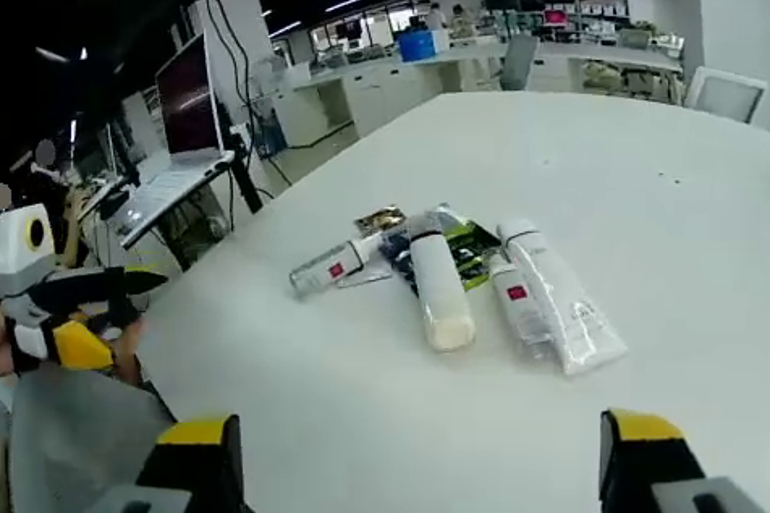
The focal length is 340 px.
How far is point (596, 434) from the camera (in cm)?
19.4
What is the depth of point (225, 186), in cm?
182.2
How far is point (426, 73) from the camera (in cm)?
244.2
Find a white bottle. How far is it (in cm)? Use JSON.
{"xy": [440, 290], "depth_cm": 28.3}
